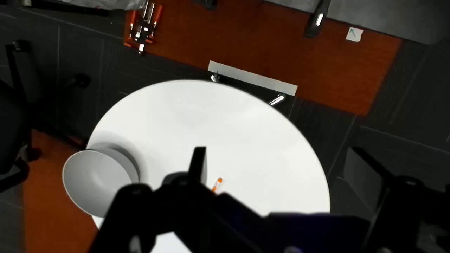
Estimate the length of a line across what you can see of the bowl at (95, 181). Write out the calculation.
Physical size: about 12.8 cm
Edge pixels: (73, 201), (113, 158)
Size in the image = sqrt((113 - 73)^2 + (201 - 158)^2) = 59 px
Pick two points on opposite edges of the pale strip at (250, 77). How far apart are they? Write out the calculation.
Physical size: about 45.8 cm
Edge pixels: (208, 65), (295, 91)
Size in the image = sqrt((295 - 208)^2 + (91 - 65)^2) = 91 px
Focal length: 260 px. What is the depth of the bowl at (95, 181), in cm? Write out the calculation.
Distance = focal length * physical size / size in the image = 260 * 12.8 / 59 = 56.4 cm
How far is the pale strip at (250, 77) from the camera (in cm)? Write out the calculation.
Distance = focal length * physical size / size in the image = 260 * 45.8 / 91 = 130.9 cm
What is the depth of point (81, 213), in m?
1.748
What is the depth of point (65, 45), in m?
1.431
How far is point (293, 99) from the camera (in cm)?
133.1
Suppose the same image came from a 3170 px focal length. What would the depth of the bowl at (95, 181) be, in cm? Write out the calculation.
Distance = focal length * physical size / size in the image = 3170 * 12.8 / 59 = 687.7 cm
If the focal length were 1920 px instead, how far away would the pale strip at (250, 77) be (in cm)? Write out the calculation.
Distance = focal length * physical size / size in the image = 1920 * 45.8 / 91 = 966.3 cm
